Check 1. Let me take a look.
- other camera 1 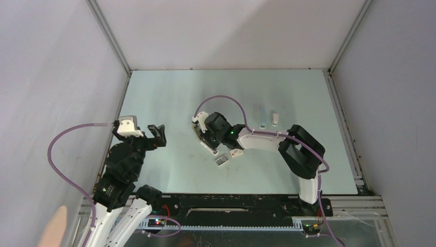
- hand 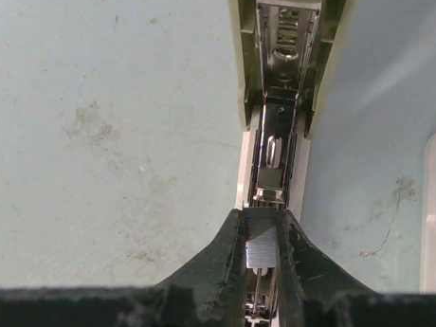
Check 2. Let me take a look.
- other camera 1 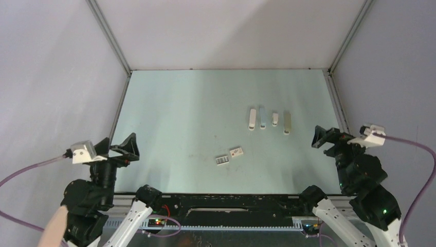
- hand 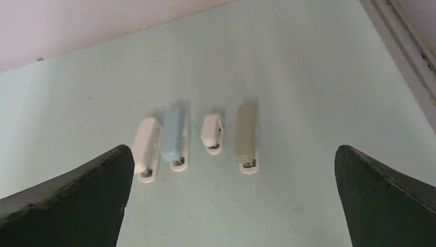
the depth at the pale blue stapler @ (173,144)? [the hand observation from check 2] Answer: 51.6 centimetres.
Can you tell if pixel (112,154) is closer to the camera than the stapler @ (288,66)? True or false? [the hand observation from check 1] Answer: False.
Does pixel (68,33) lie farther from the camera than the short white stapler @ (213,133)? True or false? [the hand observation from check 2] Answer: True.
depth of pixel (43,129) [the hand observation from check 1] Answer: 20.3 centimetres.
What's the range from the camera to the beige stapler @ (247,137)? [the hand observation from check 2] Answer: 48.5 centimetres.
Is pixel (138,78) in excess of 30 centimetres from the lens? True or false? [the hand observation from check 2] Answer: True.
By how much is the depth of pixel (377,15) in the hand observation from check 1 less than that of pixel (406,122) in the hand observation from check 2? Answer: 29.9 centimetres.
